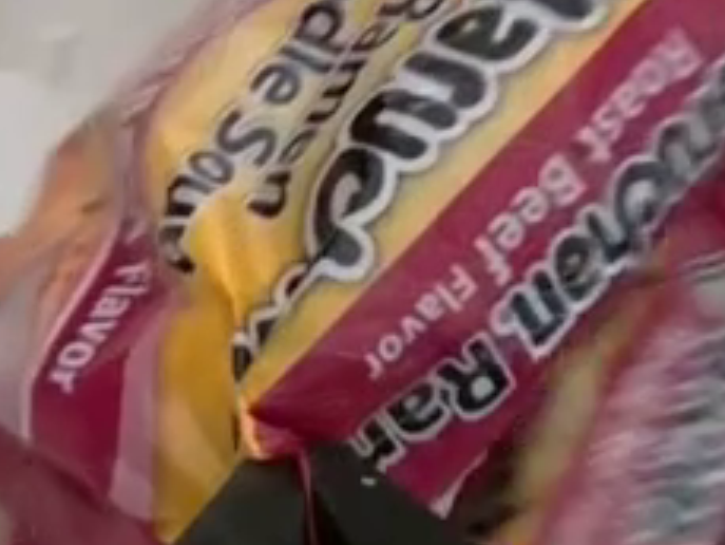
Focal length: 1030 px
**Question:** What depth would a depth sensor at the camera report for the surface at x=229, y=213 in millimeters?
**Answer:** 126 mm

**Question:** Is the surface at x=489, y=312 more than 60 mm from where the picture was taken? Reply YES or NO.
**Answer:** YES

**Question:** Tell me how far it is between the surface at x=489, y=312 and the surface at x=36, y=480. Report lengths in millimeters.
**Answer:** 64 mm

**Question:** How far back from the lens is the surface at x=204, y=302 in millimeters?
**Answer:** 122 mm

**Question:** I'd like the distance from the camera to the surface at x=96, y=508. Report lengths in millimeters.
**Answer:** 125 mm

